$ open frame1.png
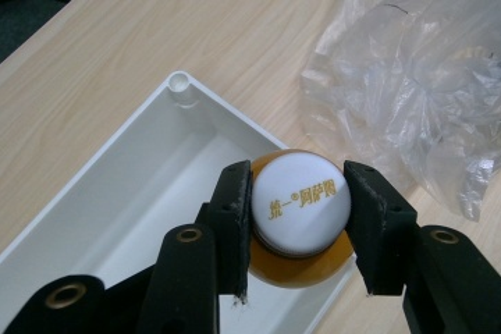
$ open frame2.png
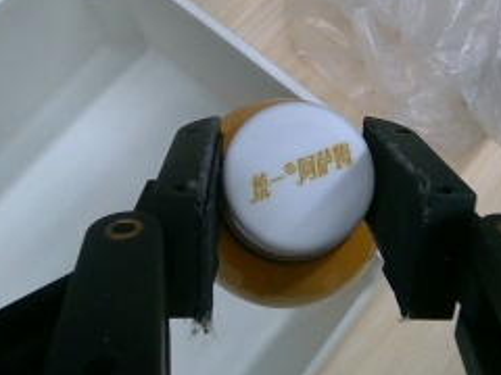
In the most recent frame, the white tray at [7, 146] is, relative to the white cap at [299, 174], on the left.
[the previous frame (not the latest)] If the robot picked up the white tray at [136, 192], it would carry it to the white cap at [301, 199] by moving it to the right in the frame.
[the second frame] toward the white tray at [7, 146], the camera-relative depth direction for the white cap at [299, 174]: farther
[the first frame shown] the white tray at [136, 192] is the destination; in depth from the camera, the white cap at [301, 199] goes farther
